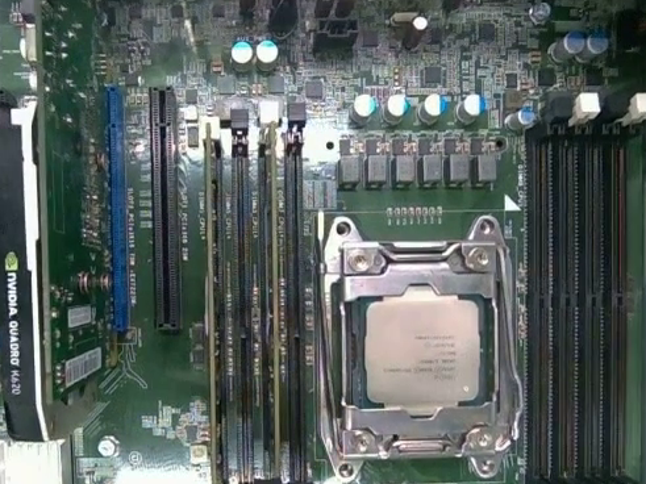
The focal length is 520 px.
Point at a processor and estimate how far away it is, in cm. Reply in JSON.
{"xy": [420, 355], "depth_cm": 19.6}
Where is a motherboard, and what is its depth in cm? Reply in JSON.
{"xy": [134, 442], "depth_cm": 20.4}
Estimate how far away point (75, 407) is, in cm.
16.0
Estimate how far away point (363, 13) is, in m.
0.199
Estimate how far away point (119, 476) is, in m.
0.204
